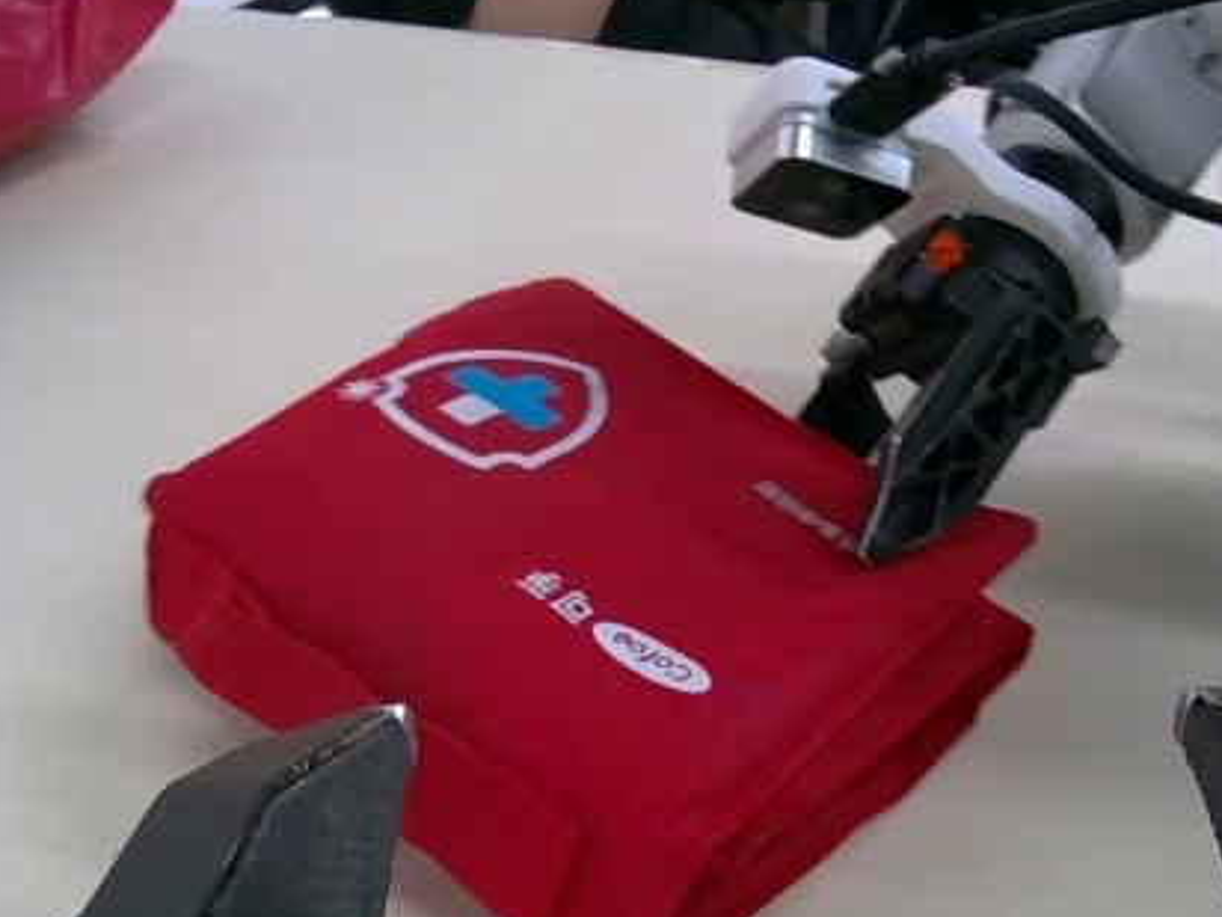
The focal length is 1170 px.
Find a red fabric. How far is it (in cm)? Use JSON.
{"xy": [639, 770], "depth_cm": 22.5}
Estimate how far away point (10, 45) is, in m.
0.477
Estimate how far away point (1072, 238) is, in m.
0.288
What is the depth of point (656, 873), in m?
0.217
